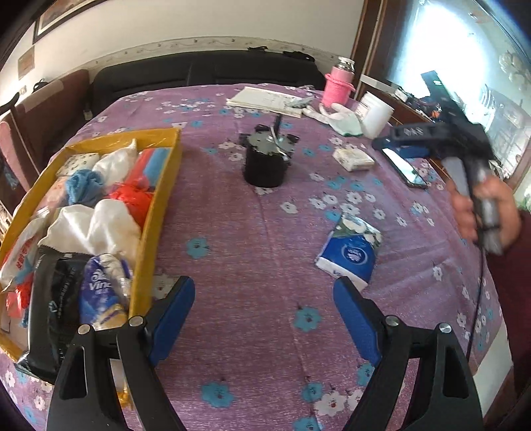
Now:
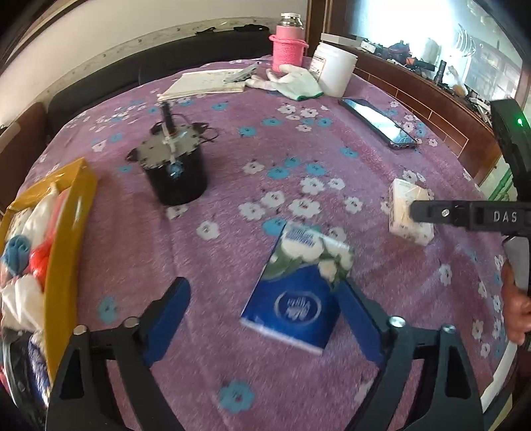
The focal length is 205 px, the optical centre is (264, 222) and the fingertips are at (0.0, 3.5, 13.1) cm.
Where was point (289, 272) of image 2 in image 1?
[349, 236]
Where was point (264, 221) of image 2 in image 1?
[326, 211]
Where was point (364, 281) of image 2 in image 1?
[385, 259]
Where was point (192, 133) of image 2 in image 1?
[288, 140]
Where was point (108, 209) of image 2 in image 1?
[196, 176]
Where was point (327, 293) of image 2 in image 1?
[370, 250]
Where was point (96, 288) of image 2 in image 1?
[185, 230]
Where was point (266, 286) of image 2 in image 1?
[336, 240]
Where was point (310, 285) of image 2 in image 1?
[361, 245]
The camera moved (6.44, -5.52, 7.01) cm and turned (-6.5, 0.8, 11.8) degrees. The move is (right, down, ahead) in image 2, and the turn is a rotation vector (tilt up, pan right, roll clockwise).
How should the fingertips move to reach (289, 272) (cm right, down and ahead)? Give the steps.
In image 1: (349, 236)
Lens distortion: small
With the camera's turn undone = (349, 236) rotated by (6.5, -0.8, -11.8) degrees = (345, 196)
Disparity in y = 196 − 272 = -76 px
Pixels from centre = 196 − 222 = -26 px
Depth = (focal length × move down − pixels from centre × move ahead) ÷ disparity = (205 × (-5.52) − (-26) × 7.01) ÷ (-76) = (-1131.6 − (-182.26)) ÷ (-76) = -949.34 ÷ (-76) = 12.5 cm
Right of the camera = (x − centre x) × depth ÷ focal length = (289 − 264) × 12.5 ÷ 205 = 1.5 cm
Down from the camera = (y − centre y) × depth ÷ focal length = (272 − 222) × 12.5 ÷ 205 = 3.0 cm
Offset = (right, down, depth) − fingertips = (1.5, 3.0, 12.5) − (0.0, 3.5, 13.1) = (1.5, -0.5, -0.6) cm
Between the fingers? yes
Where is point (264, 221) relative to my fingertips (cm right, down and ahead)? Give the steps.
In image 1: (326, 211)
Lens distortion: small
With the camera's turn undone = (326, 211) rotated by (6.5, -0.8, -11.8) degrees = (318, 175)
Disparity in x = 318 − 264 = 54 px
Pixels from centre = 318 − 264 = 54 px
Depth = (focal length × move right − pixels from centre × move ahead) ÷ disparity = (205 × 6.44 − 54 × 7.01) ÷ 54 = (1320.2 − 378.54) ÷ 54 = 941.66 ÷ 54 = 17.4 cm
Right of the camera = (x − centre x) × depth ÷ focal length = (264 − 264) × 17.4 ÷ 205 = 0.0 cm
Down from the camera = (y − centre y) × depth ÷ focal length = (221 − 222) × 17.4 ÷ 205 = -0.1 cm
Offset = (right, down, depth) − fingertips = (0.0, -0.1, 17.4) − (0.0, 3.5, 13.1) = (0.0, -3.6, 4.3) cm
Between the fingers? no
